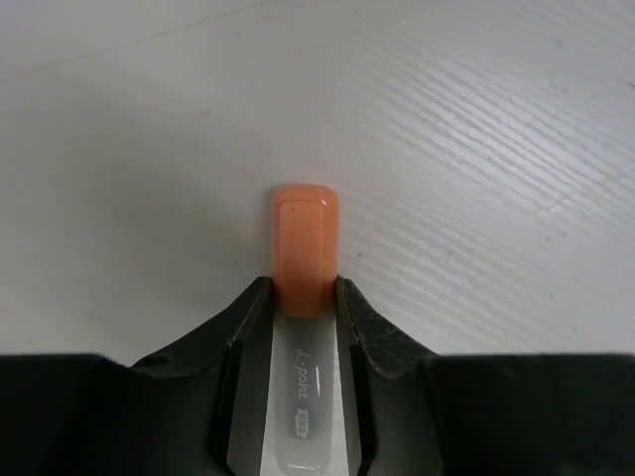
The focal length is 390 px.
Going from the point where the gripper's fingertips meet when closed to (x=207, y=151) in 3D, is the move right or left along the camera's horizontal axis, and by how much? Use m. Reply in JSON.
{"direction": "left", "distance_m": 0.035}

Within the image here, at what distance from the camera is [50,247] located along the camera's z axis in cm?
14.9

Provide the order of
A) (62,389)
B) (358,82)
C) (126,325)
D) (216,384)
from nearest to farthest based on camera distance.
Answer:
1. (62,389)
2. (216,384)
3. (358,82)
4. (126,325)

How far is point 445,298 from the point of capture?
5.96 inches

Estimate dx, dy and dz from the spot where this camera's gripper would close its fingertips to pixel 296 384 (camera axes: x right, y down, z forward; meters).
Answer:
(-0.004, 0.039, 0.004)

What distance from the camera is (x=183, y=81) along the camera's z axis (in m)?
0.14

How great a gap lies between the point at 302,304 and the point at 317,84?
78 millimetres

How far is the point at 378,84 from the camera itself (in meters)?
0.13

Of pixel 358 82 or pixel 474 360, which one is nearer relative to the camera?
pixel 474 360

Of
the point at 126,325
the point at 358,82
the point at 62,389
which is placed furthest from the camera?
the point at 126,325

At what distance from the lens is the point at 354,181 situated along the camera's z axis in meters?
0.14

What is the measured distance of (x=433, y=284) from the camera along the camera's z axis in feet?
0.49

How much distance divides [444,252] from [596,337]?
0.07 m

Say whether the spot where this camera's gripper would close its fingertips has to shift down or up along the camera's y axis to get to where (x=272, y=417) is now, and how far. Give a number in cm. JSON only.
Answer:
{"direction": "down", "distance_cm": 5.7}

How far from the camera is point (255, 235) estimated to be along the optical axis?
0.15 metres

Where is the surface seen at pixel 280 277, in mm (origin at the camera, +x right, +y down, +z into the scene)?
(-14, 12, 139)

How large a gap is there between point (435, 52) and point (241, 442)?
0.432ft

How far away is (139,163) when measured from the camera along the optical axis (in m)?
0.14

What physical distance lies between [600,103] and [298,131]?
0.11 metres

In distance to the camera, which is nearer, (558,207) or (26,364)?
(26,364)

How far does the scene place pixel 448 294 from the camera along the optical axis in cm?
15.1

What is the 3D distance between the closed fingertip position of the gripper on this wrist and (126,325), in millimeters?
74

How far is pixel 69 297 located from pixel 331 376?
0.11m

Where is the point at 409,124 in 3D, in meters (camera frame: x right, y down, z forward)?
(0.032, -0.042, 0.137)

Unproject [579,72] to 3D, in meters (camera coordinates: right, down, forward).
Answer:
(0.090, -0.059, 0.133)

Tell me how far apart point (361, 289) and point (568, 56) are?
0.357 ft

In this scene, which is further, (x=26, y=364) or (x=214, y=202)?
(x=214, y=202)
